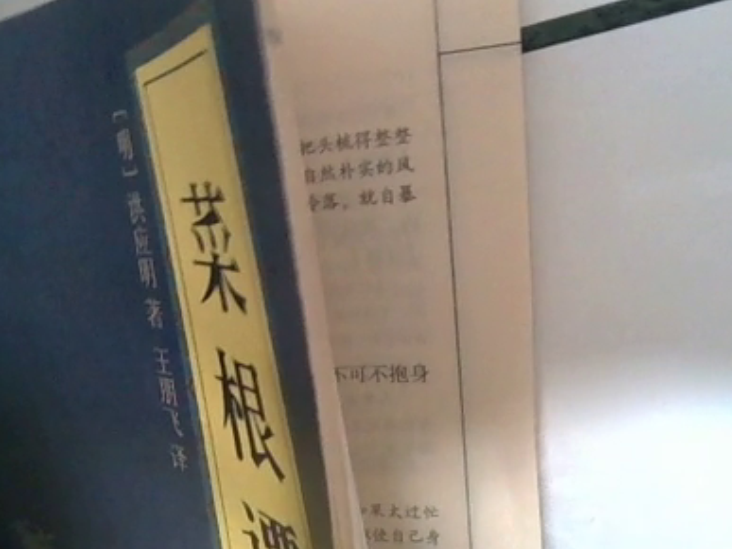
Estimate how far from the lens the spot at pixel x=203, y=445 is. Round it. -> 11 cm
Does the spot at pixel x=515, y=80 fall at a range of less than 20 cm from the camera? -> yes
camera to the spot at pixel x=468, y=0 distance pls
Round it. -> 12 cm
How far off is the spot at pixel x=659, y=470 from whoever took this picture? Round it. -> 13 cm
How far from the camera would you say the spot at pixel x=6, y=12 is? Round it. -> 14 cm
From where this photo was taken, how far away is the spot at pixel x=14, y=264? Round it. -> 14 cm
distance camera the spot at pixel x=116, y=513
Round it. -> 13 cm
